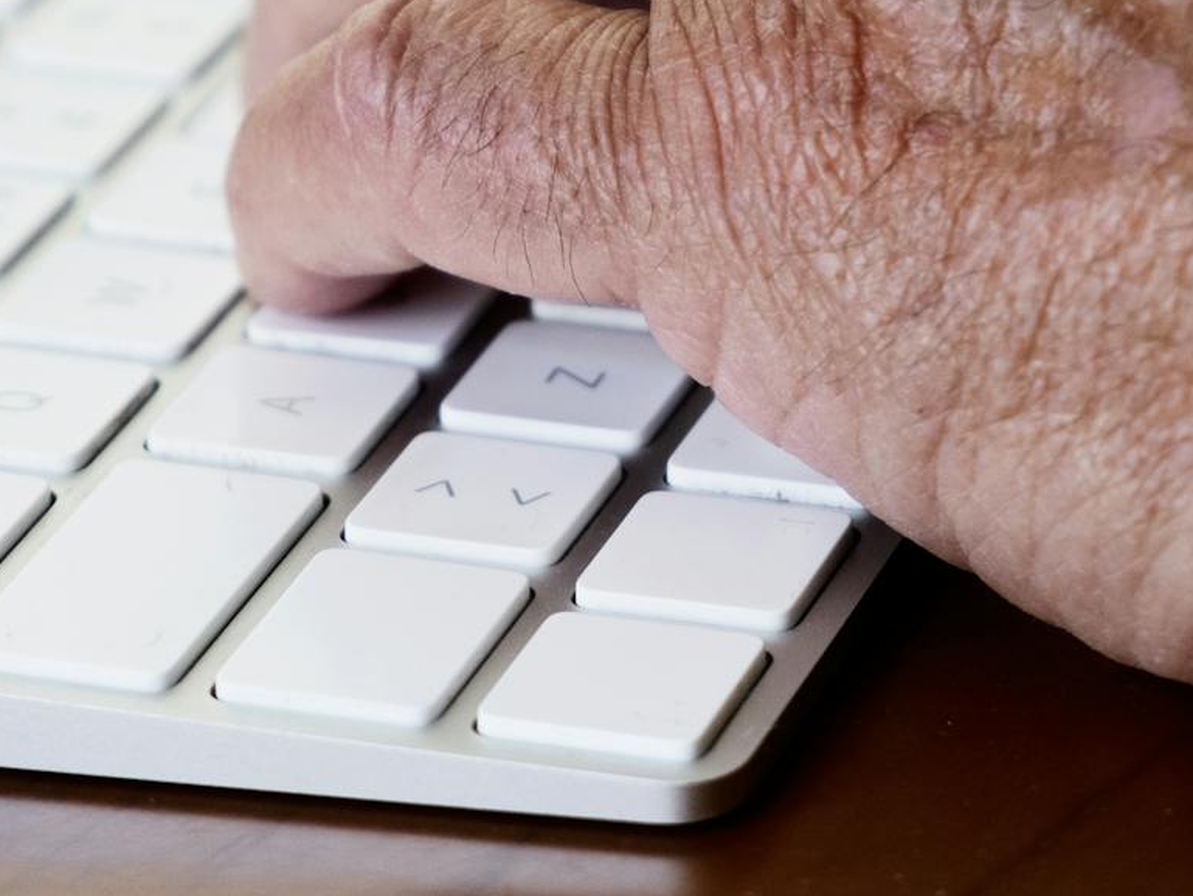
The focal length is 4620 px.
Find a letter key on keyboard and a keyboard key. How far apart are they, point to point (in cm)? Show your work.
Letter key on keyboard: pixel (567, 387), depth: about 31.3 cm
Keyboard key: pixel (137, 579), depth: about 29.5 cm
Difference in the image plane: about 2.8 cm
Depth difference = 31.3 - 29.5 = 1.8 cm
Distance = sqrt(difference in the image plane^2 + depth difference^2) = sqrt(2.8^2 + 1.8^2) = 3.3 cm
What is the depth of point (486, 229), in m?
0.312
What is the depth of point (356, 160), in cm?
31.2
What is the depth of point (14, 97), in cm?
35.1
